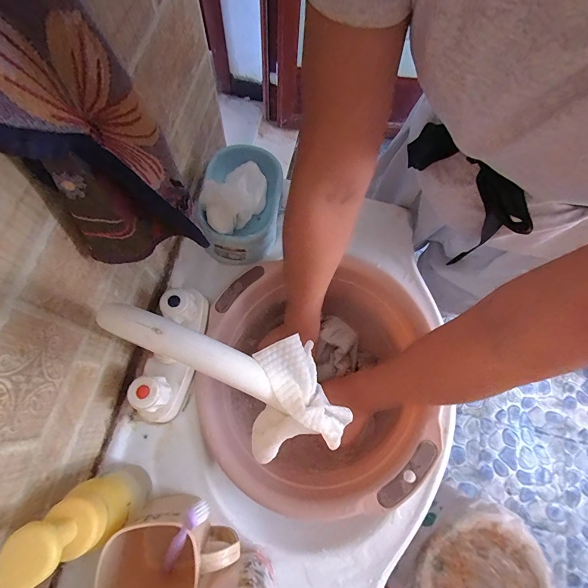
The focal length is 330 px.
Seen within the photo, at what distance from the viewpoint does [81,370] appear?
326mm

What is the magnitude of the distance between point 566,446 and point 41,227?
1555mm

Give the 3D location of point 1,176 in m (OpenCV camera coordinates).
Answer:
(-0.177, -0.071, 0.202)

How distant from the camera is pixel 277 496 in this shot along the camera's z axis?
38.1cm

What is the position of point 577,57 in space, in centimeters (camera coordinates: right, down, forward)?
(13.7, -11.4, 16.1)

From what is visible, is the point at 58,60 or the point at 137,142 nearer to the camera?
the point at 58,60

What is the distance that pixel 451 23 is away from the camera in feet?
0.637

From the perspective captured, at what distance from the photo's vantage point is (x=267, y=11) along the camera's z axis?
3.528 feet

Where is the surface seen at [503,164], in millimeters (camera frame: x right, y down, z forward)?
(158, -98, 252)

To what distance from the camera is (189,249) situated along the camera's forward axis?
0.471 m

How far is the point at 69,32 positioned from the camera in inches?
6.15

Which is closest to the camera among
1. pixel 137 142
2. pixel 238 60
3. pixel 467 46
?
pixel 467 46

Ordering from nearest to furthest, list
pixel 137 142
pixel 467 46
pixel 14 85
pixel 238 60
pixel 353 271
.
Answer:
1. pixel 14 85
2. pixel 467 46
3. pixel 137 142
4. pixel 353 271
5. pixel 238 60

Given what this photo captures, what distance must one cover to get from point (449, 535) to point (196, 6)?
975mm

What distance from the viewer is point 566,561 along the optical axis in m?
1.050

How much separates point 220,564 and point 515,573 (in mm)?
707

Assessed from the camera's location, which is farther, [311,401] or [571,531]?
[571,531]

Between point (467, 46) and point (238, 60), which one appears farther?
point (238, 60)

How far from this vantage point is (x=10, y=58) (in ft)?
0.482

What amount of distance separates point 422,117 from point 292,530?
1.796 ft

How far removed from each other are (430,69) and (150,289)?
1.254 feet

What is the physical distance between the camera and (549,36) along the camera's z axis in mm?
169

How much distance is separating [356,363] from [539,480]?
111.2cm
